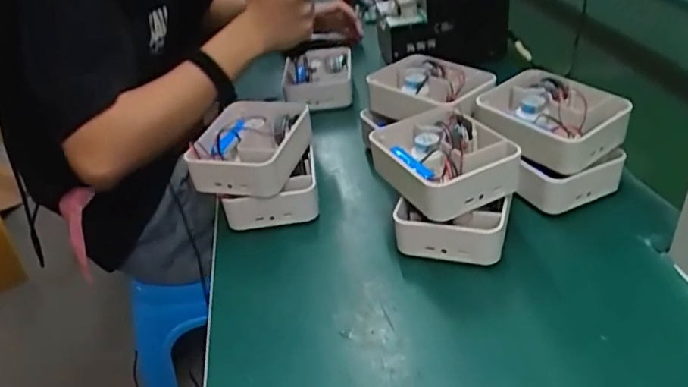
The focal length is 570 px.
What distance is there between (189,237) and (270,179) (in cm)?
38.8

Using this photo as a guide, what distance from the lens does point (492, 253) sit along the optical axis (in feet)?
1.677

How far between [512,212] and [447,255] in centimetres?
9.4

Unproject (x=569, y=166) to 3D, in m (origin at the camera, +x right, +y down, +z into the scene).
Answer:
(0.214, -0.025, 0.541)

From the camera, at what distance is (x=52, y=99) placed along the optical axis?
768 mm

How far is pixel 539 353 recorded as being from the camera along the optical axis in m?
0.432

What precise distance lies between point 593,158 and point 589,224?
6.4cm

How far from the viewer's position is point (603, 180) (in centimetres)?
56.4

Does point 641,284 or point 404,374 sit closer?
point 404,374

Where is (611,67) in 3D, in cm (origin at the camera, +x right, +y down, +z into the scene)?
(40.0, -18.7, 85.3)

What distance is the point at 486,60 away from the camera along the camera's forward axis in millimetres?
886

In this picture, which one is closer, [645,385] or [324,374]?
[645,385]

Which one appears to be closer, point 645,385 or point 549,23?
point 645,385

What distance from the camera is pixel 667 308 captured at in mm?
458

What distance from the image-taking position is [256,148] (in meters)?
0.572

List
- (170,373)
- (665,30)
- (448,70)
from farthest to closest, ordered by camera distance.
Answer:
1. (170,373)
2. (665,30)
3. (448,70)

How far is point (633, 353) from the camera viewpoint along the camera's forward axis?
0.427m

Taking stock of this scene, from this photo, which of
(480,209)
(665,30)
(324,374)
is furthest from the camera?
(665,30)

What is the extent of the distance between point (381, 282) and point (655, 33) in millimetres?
612

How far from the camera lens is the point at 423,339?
45.7cm

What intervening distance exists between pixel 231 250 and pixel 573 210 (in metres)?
0.350

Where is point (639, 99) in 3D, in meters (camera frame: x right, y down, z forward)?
(0.448, -0.142, 0.867)

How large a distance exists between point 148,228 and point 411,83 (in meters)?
0.468
